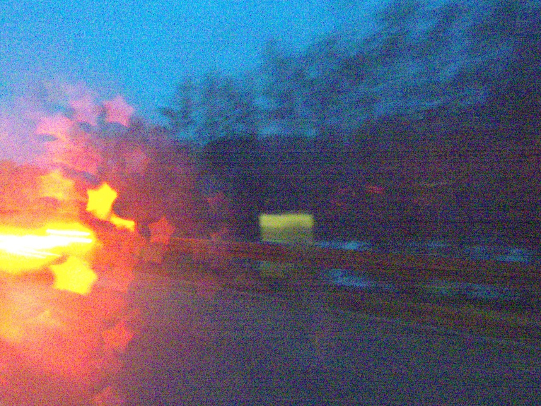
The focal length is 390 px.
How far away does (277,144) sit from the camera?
114 feet

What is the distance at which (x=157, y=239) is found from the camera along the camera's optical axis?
8.67 metres

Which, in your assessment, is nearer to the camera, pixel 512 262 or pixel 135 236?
pixel 512 262

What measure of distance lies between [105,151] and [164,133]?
12833 mm

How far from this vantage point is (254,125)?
3496 centimetres

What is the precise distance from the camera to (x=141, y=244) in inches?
354

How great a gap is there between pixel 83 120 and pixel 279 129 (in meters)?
26.6

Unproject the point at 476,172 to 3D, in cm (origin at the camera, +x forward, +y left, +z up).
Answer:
(2322, -1171, 168)

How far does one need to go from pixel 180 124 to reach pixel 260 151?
763 centimetres

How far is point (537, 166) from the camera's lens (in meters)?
19.2

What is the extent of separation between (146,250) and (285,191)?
2543cm

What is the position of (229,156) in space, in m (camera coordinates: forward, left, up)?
(39.64, 4.27, 4.72)

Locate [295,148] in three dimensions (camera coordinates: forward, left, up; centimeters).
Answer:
(3112, -191, 421)

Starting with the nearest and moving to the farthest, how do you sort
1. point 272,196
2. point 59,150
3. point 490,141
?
point 490,141
point 272,196
point 59,150

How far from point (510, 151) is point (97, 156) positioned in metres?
48.0

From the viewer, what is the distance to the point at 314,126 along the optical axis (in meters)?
26.9

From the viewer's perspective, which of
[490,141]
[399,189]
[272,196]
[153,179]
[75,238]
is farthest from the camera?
[153,179]

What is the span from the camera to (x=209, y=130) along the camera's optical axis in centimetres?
3675

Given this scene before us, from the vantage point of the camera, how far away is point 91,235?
258 inches

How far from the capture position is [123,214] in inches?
1641

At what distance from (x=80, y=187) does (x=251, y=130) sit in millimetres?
22890

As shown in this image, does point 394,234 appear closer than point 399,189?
Yes

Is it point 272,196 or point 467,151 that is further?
point 272,196
